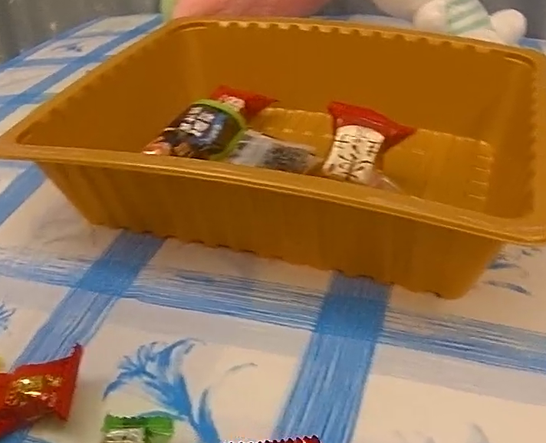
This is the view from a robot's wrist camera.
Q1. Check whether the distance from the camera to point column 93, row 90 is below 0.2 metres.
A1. No

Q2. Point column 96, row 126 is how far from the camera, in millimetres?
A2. 342 millimetres from the camera.

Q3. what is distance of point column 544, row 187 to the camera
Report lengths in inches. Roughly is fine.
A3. That's 8 inches.

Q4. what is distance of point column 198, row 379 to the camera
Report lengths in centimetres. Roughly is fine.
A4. Roughly 22 centimetres from the viewpoint.

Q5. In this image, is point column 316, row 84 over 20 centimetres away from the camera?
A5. Yes

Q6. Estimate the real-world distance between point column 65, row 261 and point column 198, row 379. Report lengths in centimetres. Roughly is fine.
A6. About 12 centimetres.

